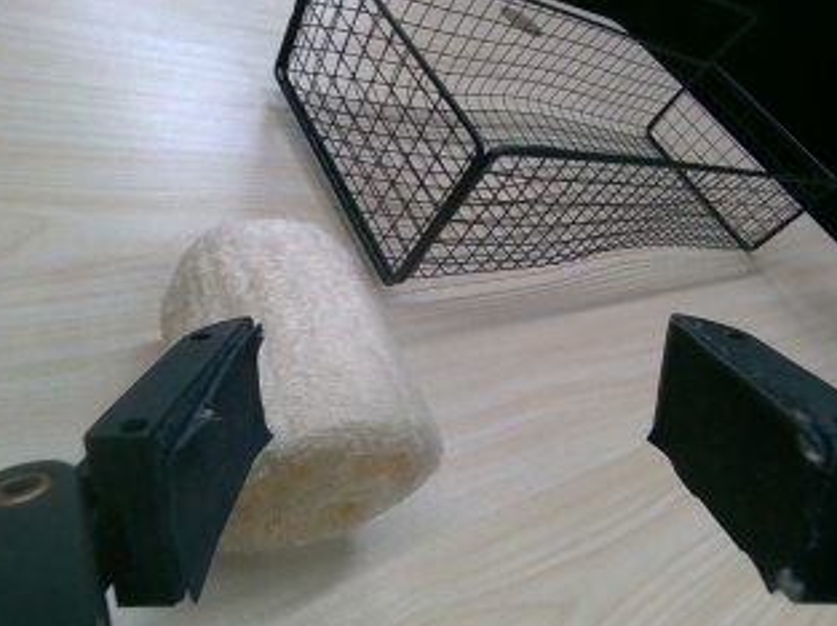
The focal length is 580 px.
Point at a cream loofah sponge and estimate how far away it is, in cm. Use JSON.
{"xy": [351, 456], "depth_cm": 13.0}
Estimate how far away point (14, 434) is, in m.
0.155
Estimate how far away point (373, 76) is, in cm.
35.5
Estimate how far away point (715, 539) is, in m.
0.251
